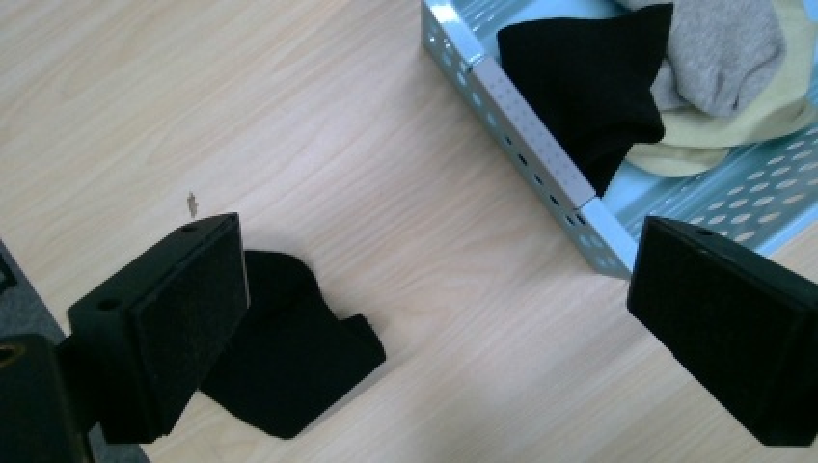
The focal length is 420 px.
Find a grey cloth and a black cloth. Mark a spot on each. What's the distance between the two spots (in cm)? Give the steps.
Grey cloth: pixel (726, 43), depth: about 23.2 cm
Black cloth: pixel (299, 355), depth: about 24.7 cm
Offset across the image: about 30.1 cm
Depth offset = 24.7 - 23.2 = 1.5 cm
Distance = sqrt(offset across the image^2 + depth offset^2) = sqrt(30.1^2 + 1.5^2) = 30.1 cm
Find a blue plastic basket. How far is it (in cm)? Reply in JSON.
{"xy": [751, 199], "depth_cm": 22.2}
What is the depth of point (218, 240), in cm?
8.4
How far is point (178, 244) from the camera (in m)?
0.079
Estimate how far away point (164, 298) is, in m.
0.066
